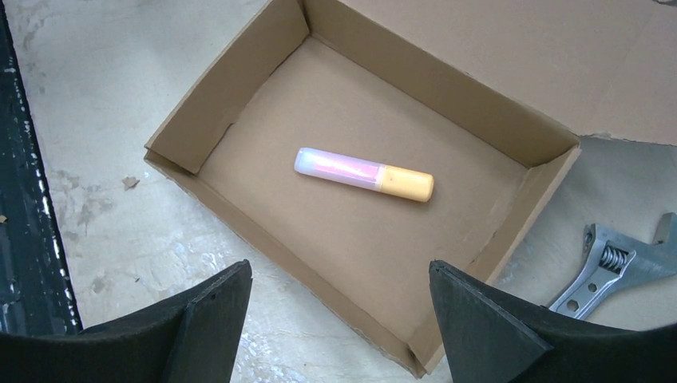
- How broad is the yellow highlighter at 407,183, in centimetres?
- About 2.2 cm across.
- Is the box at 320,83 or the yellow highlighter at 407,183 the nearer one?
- That would be the yellow highlighter.
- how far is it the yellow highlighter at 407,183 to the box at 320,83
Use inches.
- Straight line: 5.2 in.
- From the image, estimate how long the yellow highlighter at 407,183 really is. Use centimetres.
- Probably 11.7 cm.
